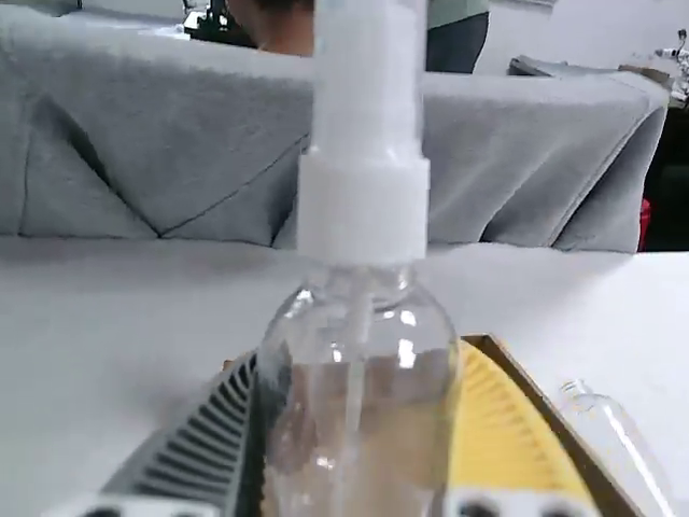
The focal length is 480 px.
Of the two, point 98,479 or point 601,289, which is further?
point 601,289

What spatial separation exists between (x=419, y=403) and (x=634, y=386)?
0.327 meters

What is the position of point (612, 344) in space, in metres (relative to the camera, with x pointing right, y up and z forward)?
(0.212, -0.067, 0.389)

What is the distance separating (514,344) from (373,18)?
13.30 inches

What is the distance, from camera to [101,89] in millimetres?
281

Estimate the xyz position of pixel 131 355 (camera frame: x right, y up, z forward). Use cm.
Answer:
(-14.3, -6.4, 32.7)

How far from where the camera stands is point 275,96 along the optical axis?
0.300m

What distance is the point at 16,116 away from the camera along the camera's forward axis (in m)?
0.286

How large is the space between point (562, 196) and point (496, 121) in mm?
124

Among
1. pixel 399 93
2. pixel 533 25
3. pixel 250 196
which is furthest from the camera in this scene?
pixel 533 25

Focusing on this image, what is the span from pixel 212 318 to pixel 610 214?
0.377 meters

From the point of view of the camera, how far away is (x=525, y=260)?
49.2 cm

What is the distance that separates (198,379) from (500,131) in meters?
0.274

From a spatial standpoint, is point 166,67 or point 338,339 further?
point 166,67

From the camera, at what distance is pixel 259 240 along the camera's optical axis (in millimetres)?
424

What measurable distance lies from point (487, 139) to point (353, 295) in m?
0.304

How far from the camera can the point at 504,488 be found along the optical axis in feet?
0.257

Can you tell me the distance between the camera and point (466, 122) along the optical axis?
1.140 ft

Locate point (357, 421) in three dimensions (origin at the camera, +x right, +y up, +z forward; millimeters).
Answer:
(2, -30, 91)

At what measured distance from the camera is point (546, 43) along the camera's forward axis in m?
2.157

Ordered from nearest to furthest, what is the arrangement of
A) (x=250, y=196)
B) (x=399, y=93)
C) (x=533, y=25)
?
(x=399, y=93)
(x=250, y=196)
(x=533, y=25)

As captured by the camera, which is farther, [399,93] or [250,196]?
[250,196]

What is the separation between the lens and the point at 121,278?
398 mm
